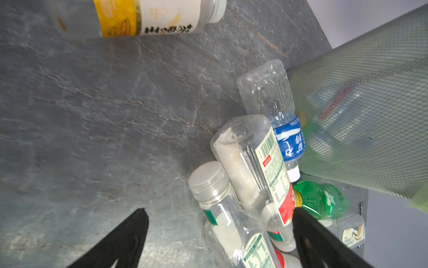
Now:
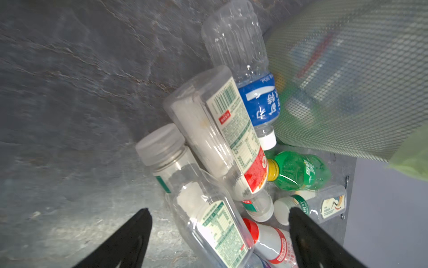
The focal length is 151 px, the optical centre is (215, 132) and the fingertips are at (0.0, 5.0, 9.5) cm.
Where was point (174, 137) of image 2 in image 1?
[222, 176]
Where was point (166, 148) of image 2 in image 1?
[217, 186]
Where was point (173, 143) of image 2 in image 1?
[222, 182]
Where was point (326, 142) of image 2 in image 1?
[347, 177]
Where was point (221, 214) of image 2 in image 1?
[260, 246]
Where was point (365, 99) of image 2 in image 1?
[381, 145]
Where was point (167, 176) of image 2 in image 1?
[217, 211]
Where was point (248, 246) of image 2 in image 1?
out of view
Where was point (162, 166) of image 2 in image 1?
[213, 201]
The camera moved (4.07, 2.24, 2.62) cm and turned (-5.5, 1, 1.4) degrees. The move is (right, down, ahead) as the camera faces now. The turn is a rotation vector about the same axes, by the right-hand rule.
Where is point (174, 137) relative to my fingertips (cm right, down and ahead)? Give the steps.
In image 1: (222, 176)
Lens distortion: small
Corrected for the turn = (222, 176) rotated by (5.5, -1, -1.4) degrees = (220, 160)
Disparity in x = 220 − 174 = 46 px
Pixels from centre = 220 − 215 = 5 px
Depth = (focal length × move right − pixels from centre × move ahead) ÷ disparity = (151 × 4.07 − 5 × 2.62) ÷ 46 = (614.57 − 13.1) ÷ 46 = 601.47 ÷ 46 = 13.1 cm
Right of the camera = (x − centre x) × depth ÷ focal length = (174 − 215) × 13.1 ÷ 151 = -3.6 cm
Down from the camera = (y − centre y) × depth ÷ focal length = (137 − 132) × 13.1 ÷ 151 = 0.4 cm
From the fingertips = (right, down, depth) − fingertips = (-3.6, 0.4, 13.1) − (0.0, 5.0, 9.5) = (-3.6, -4.6, 3.6) cm
Between the fingers? no
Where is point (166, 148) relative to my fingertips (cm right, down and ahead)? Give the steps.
In image 1: (217, 186)
Lens distortion: small
Corrected for the turn = (217, 186) rotated by (5.5, -1, -1.4) degrees = (215, 170)
Disparity in x = 215 − 166 = 49 px
Pixels from centre = 215 − 215 = 0 px
Depth = (focal length × move right − pixels from centre × move ahead) ÷ disparity = (151 × 4.07 − 0 × 2.62) ÷ 49 = (614.57 − 0) ÷ 49 = 614.57 ÷ 49 = 12.5 cm
Right of the camera = (x − centre x) × depth ÷ focal length = (166 − 215) × 12.5 ÷ 151 = -4.1 cm
Down from the camera = (y − centre y) × depth ÷ focal length = (148 − 132) × 12.5 ÷ 151 = 1.3 cm
From the fingertips = (right, down, depth) − fingertips = (-4.1, 1.3, 12.5) − (0.0, 5.0, 9.5) = (-4.1, -3.7, 3.0) cm
Between the fingers? no
